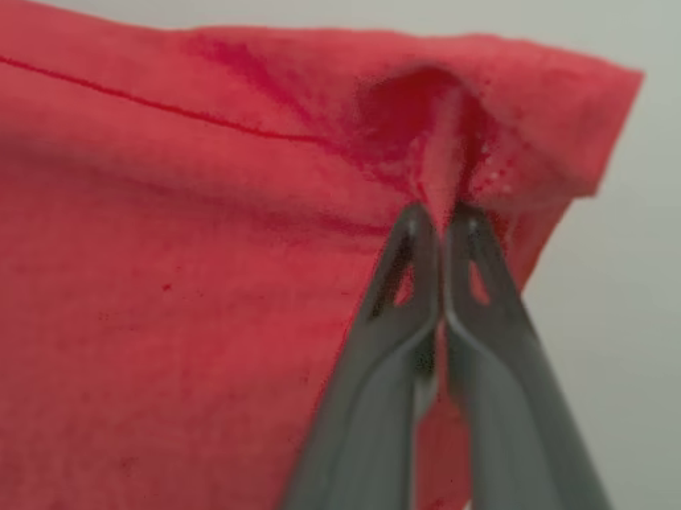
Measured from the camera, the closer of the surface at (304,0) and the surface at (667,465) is the surface at (304,0).
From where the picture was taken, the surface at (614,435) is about 30.8 centimeters away.
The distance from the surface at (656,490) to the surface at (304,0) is 28.7 centimeters.
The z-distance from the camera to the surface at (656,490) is 32.0 centimeters.
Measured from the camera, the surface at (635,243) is 25.5 centimeters away.
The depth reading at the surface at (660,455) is 30.8 centimeters.
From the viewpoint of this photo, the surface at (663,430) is 29.9 centimeters away.
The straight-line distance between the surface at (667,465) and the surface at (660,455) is 0.8 centimeters.
